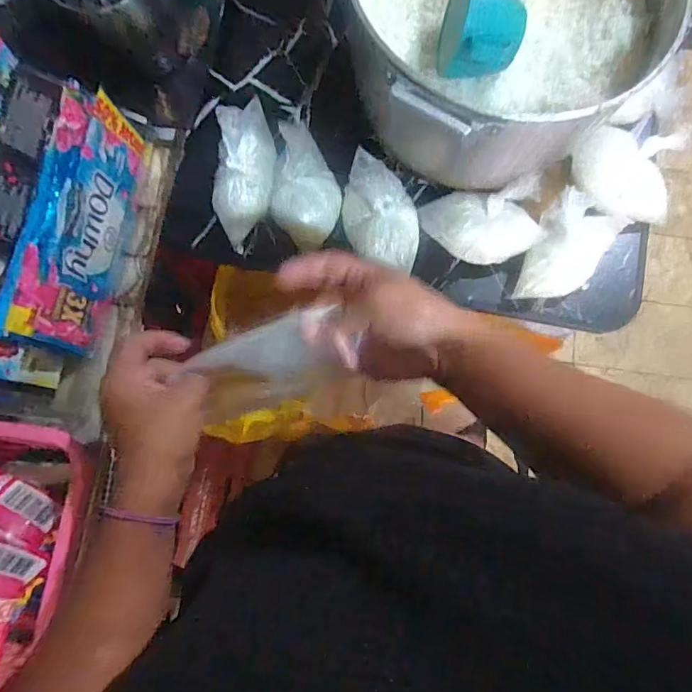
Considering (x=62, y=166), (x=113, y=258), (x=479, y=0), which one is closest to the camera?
(x=479, y=0)

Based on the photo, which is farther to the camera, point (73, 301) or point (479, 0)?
point (73, 301)

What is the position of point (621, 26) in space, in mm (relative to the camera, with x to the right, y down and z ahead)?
(267, -308, 456)

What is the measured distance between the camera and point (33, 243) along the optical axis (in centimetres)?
42.0

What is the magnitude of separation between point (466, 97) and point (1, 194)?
1.417 feet

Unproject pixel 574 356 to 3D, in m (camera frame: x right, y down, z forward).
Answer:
(0.598, 0.029, 1.213)

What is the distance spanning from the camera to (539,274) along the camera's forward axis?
1.751 ft

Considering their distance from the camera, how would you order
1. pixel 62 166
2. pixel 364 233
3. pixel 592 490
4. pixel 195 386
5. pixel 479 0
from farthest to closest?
pixel 364 233
pixel 62 166
pixel 479 0
pixel 195 386
pixel 592 490

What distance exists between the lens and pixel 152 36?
516 millimetres

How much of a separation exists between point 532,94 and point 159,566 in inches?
20.19

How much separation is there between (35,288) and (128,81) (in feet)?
0.835

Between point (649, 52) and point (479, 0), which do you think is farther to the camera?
point (649, 52)

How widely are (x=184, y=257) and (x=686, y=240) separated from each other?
1.277m

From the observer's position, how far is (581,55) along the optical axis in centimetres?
46.6

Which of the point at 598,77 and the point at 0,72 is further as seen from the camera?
the point at 598,77

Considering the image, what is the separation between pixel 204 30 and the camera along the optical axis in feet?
1.782

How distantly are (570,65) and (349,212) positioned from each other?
26.5cm

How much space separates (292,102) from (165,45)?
0.498 feet

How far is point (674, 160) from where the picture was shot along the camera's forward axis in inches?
51.15

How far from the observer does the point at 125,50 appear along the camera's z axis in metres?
0.511

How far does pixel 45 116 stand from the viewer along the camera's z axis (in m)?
0.451

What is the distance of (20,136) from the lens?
17.10 inches

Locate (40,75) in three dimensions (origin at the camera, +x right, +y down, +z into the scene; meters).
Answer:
(-0.275, -0.245, 0.454)
